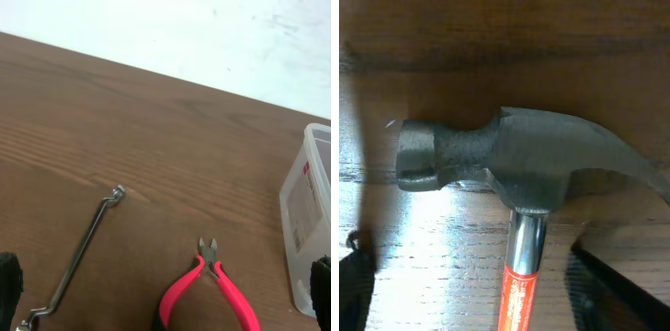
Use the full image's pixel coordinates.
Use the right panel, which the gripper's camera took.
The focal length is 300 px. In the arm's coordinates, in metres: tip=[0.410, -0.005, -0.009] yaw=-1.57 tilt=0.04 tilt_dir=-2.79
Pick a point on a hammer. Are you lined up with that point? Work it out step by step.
Hammer: pixel (526, 160)
Going straight down, the gripper lands at: (467, 265)
Error right in the picture ≈ 0.012 m
Error up in the picture ≈ 0.045 m
Picture right, in the arm's axes = (cos(yaw), sin(yaw)) = (cos(-1.57), sin(-1.57)) = (0.001, -1.000)
Picture up, in the arm's axes = (-sin(yaw), cos(yaw)) = (1.000, 0.001)
Move = error right · picture right + error up · picture up = 0.012 · (0.001, -1.000) + 0.045 · (1.000, 0.001) = (0.045, -0.012) m
New position = tip + move = (0.410, -0.005) + (0.045, -0.012) = (0.455, -0.017) m
Length of the move = √(0.045² + (-0.012)²) = 0.047 m
Lined up (within 0.02 m)? 0.047 ≥ 0.02, so no
